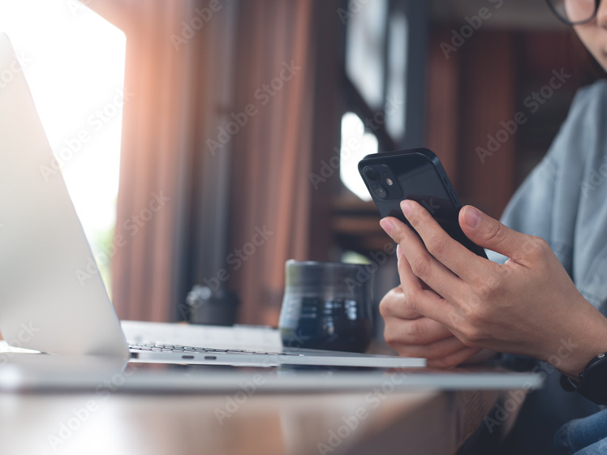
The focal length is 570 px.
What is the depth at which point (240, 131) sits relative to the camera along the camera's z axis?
2.52 metres

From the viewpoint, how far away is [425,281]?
644 mm

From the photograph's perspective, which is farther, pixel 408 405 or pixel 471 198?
pixel 471 198

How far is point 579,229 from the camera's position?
111cm

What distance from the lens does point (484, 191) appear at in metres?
5.53

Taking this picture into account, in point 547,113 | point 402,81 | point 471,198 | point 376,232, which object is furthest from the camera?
point 547,113

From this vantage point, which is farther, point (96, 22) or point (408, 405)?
point (96, 22)

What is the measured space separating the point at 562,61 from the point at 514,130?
77cm

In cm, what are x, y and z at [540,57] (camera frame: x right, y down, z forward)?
(238, -171, 577)

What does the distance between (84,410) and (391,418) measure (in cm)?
18

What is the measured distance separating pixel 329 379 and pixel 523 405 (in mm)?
487

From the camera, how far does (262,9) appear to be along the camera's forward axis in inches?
101

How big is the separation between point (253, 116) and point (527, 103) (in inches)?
182

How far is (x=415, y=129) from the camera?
11.9ft

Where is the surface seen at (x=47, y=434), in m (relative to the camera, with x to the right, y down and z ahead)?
(-0.13, 0.10, 0.28)

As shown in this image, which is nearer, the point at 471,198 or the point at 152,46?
the point at 152,46

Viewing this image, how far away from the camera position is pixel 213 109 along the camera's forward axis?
96.8 inches

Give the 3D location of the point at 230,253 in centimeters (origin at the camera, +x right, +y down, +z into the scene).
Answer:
(-32, 11, 246)

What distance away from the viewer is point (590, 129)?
48.0 inches

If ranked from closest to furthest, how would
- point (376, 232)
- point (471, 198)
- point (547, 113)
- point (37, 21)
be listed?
point (37, 21)
point (376, 232)
point (471, 198)
point (547, 113)

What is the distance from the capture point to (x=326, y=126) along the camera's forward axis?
9.37 ft

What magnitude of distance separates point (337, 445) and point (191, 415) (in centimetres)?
10

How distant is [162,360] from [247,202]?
6.68 feet
